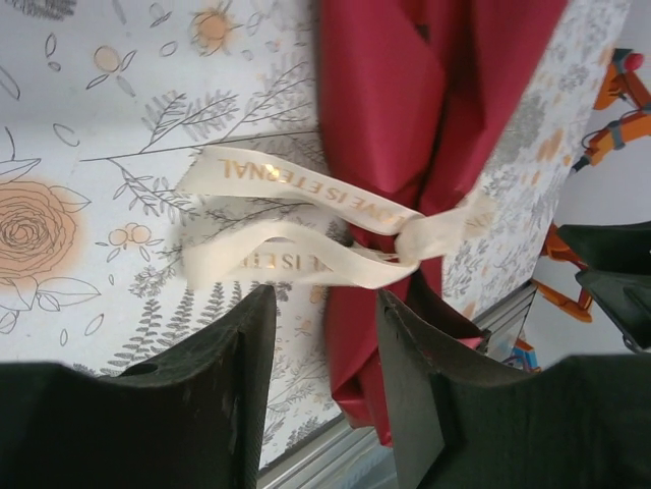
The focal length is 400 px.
Q: In a sideways sweep starting at the far left edge of the camera view, does the gripper line up with the rose @ <37, 226> after or before its current spot?
a. after
b. before
A: b
Q: Suppose two copies of the rose @ <37, 226> slid sideways at the same speed in opposite directions. Which way, right or left, is the one that exits the photo first going?
a. left
b. right
A: a
